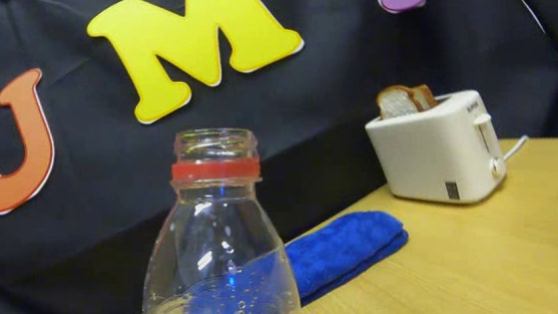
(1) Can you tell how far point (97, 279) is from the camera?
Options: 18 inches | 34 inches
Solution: 18 inches
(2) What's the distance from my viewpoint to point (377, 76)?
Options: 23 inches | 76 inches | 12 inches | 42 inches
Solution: 23 inches
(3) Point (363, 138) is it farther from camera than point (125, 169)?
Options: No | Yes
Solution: Yes
